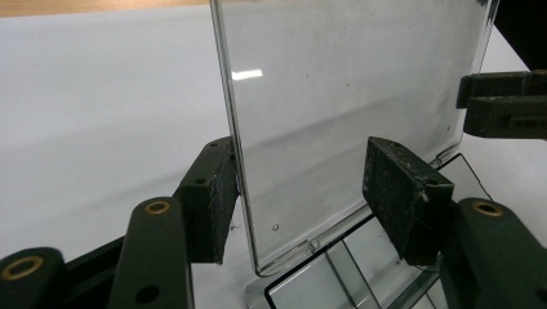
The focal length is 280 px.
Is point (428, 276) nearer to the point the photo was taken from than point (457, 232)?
no
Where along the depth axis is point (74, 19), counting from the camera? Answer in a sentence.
The camera is 7.3 inches from point (74, 19).
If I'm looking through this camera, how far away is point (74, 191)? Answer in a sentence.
The camera is 5.8 inches from point (74, 191).
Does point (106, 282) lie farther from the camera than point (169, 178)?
no
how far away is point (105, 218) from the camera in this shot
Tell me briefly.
Roughly 5.8 inches from the viewpoint.
